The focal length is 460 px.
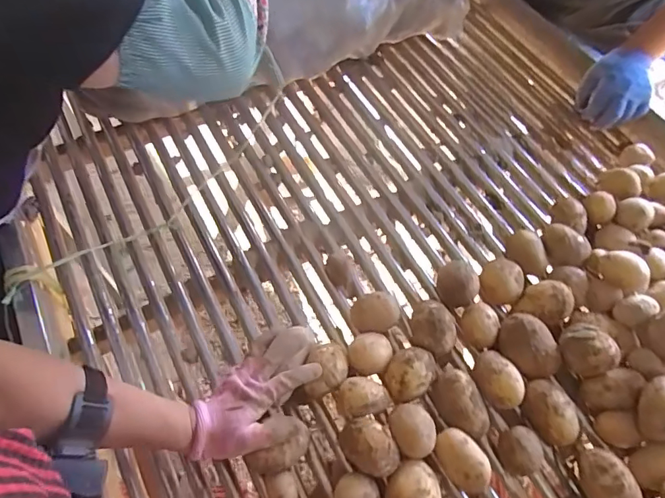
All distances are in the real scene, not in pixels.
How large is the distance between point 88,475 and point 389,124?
663 mm

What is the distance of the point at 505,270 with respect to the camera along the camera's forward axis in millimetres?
609

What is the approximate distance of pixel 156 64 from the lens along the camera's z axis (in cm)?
40.1

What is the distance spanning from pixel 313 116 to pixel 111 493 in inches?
24.92

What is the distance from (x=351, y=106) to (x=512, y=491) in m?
0.64

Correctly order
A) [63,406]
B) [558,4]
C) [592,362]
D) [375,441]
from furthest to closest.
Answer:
1. [558,4]
2. [592,362]
3. [375,441]
4. [63,406]

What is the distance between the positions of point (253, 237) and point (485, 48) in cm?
61.3

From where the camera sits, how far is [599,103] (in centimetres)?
77.9

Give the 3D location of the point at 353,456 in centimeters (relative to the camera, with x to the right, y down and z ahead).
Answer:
(2.3, 22.3, 49.3)

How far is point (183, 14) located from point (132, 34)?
0.05m

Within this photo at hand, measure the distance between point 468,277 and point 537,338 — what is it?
4.19 inches

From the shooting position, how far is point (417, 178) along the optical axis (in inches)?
29.42

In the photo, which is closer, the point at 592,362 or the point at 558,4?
the point at 592,362

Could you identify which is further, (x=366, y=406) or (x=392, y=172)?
(x=392, y=172)

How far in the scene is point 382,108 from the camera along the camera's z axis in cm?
82.7

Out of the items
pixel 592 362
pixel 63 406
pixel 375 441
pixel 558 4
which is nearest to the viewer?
pixel 63 406

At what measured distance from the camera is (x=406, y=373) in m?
0.54

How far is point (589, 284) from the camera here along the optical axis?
2.089ft

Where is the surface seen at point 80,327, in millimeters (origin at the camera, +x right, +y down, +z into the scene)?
(-319, 99, 575)

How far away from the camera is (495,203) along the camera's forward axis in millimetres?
738

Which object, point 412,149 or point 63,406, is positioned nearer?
point 63,406

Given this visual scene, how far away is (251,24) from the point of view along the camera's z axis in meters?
0.46

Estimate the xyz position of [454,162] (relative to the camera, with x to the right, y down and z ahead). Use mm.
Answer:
(203, -144, 765)
